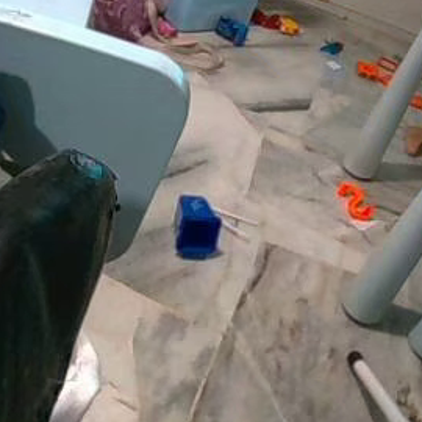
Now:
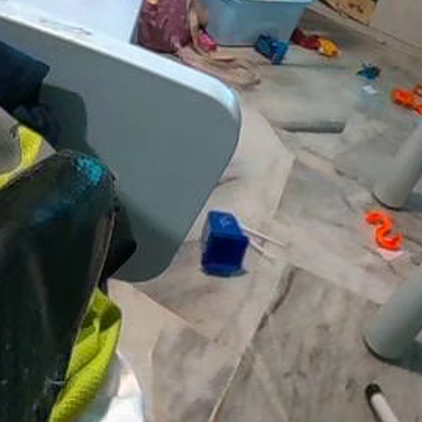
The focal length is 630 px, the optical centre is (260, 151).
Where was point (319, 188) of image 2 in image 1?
[289, 165]
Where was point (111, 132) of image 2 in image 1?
[59, 113]
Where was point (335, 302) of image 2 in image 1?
[312, 275]
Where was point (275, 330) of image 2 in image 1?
[255, 308]
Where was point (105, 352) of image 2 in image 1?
hidden
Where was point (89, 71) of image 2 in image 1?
[31, 53]
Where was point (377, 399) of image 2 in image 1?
[359, 365]
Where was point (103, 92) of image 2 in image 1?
[47, 74]
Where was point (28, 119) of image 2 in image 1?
out of view
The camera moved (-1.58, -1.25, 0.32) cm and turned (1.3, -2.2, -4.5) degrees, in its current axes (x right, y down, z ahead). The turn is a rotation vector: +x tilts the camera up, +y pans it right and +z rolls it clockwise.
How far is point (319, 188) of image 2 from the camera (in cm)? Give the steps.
In image 1: (289, 165)
Lens distortion: small
Corrected for the turn = (289, 165) rotated by (-1.3, 2.2, 4.5) degrees = (312, 183)
Shift in x = 312 - 319 = -7 px, too small to triangulate
Depth by eye: about 137.5 cm
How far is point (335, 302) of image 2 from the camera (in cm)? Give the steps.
In image 1: (312, 275)
Lens distortion: small
Corrected for the turn = (312, 275) rotated by (-1.3, 2.2, 4.5) degrees = (326, 295)
Shift in x = 326 - 335 = -9 px, too small to triangulate
Depth by eye: about 114.7 cm
